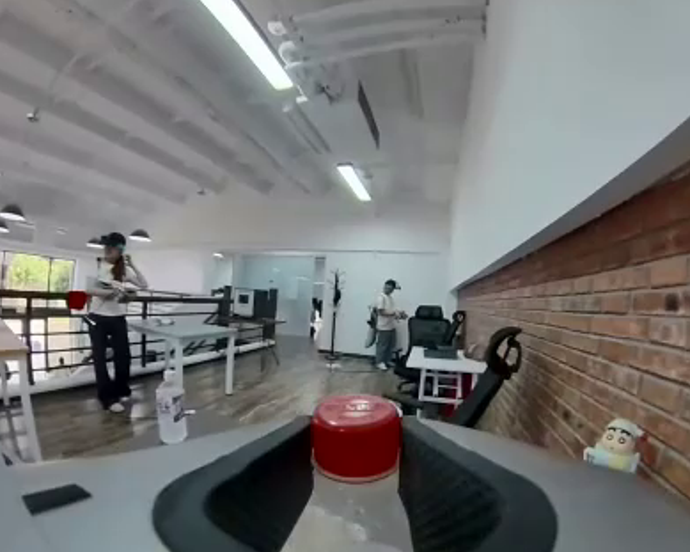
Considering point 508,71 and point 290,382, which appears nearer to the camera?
point 508,71

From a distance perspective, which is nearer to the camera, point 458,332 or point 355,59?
point 355,59

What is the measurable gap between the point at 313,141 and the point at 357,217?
2749mm

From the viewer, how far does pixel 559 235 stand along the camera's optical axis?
737mm

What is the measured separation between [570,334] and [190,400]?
3.229 metres

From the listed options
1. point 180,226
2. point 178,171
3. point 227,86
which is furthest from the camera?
point 180,226

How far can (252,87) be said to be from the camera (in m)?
2.707

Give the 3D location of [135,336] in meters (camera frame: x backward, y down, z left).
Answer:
(-3.080, 0.791, 2.851)

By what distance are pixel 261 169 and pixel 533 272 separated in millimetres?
5245

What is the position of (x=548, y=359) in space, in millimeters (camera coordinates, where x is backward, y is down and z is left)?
(-841, 315, -780)

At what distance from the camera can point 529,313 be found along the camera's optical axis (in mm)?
1102

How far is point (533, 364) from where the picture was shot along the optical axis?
0.988m

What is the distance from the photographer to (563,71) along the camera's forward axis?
1.555 feet

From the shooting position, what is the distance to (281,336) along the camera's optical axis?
219.91 inches

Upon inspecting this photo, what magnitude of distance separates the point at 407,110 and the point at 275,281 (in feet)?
13.780

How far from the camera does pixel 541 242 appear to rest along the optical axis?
845mm

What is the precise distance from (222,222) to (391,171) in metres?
3.710

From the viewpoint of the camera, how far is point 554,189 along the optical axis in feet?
2.038

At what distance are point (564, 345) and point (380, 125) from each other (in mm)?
3091

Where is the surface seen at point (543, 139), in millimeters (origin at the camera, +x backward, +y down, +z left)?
(-671, -437, -617)

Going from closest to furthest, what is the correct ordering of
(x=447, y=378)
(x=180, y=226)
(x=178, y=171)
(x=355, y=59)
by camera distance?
(x=447, y=378) < (x=355, y=59) < (x=178, y=171) < (x=180, y=226)

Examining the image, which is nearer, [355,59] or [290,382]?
[355,59]

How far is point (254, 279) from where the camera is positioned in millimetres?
5738
